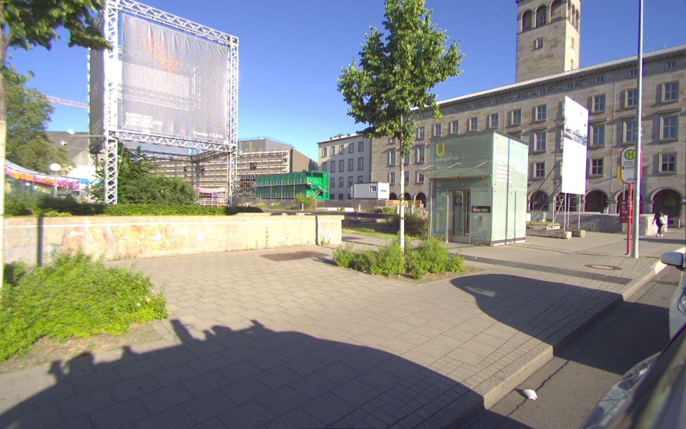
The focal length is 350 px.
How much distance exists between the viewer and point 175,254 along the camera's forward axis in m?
8.59

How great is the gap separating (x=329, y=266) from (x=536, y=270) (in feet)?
15.4

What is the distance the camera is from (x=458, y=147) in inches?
561

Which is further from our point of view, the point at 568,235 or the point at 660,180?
the point at 660,180

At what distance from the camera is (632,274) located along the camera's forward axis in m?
7.91

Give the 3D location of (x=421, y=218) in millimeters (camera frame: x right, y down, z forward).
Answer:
(4720, 454, 20148)

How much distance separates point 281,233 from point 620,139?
174 ft

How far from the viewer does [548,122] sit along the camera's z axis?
2061 inches

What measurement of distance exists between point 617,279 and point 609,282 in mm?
489

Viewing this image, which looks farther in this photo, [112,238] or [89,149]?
[89,149]

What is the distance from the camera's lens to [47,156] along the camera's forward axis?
65.9 meters

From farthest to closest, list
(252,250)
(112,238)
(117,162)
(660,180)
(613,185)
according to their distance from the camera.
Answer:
(613,185), (660,180), (117,162), (252,250), (112,238)

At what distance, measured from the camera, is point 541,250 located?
12.0m

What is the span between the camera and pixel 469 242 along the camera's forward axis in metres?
14.0

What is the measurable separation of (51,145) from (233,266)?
261ft

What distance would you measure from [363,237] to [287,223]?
4.47 m

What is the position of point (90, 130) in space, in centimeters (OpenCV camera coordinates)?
(-1153, -357, 1648)

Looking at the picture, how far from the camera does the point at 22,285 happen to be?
463 centimetres

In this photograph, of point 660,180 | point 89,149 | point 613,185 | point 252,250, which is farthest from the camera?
point 613,185

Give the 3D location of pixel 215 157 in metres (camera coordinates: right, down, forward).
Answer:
(-6.41, -2.68, 18.53)

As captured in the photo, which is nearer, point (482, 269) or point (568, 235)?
point (482, 269)

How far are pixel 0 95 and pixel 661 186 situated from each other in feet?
191

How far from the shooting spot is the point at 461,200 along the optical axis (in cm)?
1545
